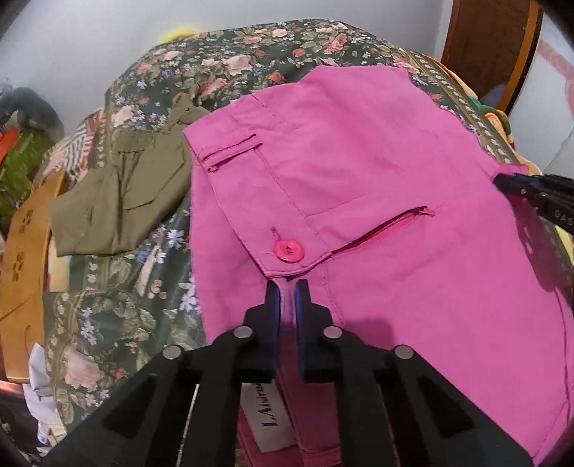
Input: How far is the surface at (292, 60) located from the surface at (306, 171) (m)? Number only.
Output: 0.342
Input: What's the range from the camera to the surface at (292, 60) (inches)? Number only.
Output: 13.7
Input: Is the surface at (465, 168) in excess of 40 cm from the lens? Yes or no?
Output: No
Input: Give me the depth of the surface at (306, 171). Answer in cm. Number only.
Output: 15.8
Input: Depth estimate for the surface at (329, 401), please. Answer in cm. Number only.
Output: 8.8
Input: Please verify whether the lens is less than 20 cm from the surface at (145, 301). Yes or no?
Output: Yes
